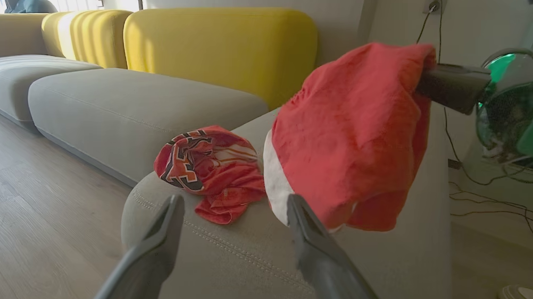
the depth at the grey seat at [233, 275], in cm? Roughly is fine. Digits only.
38

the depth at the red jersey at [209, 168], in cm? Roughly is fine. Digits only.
44

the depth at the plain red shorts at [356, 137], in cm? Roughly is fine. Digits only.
17

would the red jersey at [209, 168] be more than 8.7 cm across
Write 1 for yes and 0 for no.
1

